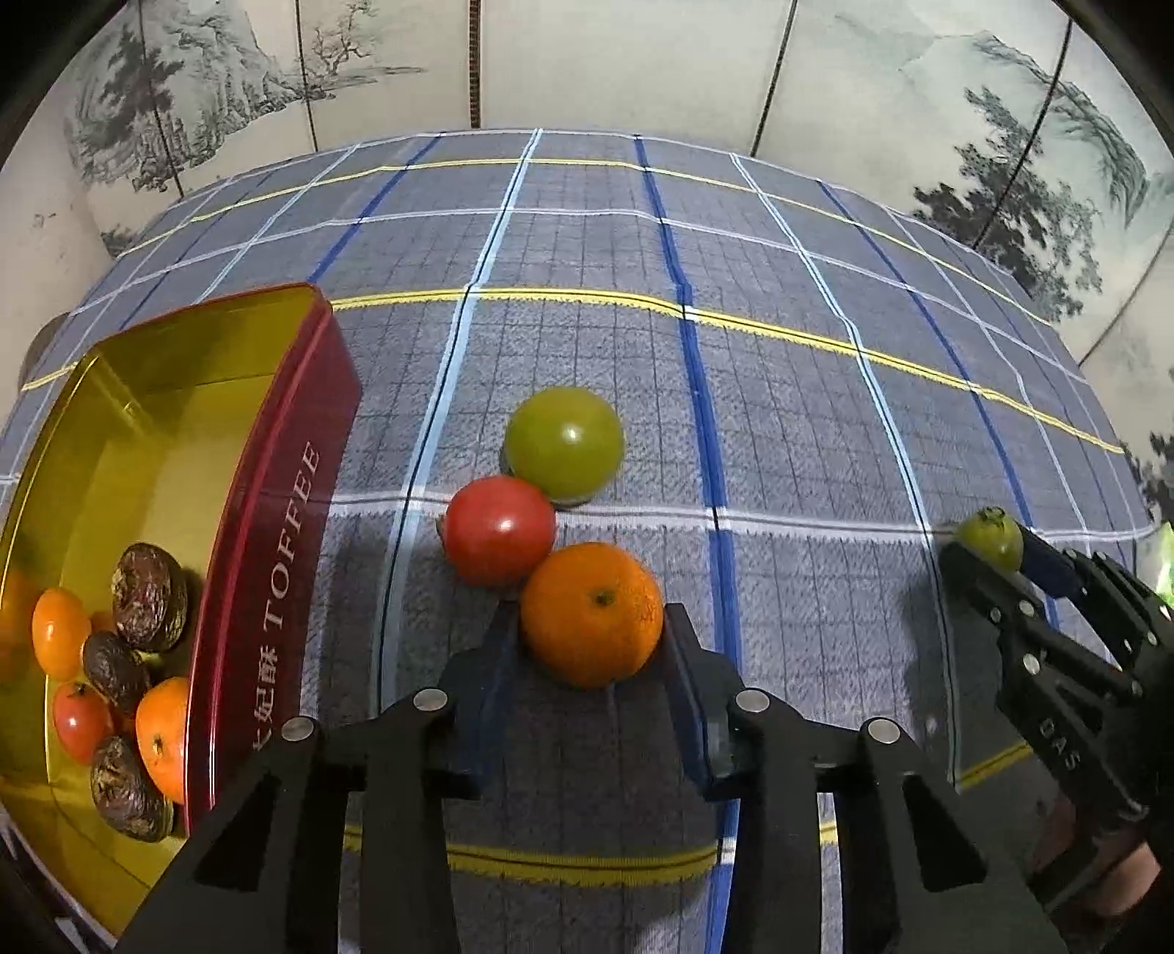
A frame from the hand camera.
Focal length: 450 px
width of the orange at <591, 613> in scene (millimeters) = 35
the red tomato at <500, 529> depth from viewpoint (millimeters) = 115
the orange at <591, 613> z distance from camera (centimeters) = 10.2
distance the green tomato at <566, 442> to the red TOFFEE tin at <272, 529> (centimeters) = 8.7
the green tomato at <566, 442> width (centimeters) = 3.5
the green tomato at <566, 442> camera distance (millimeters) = 124
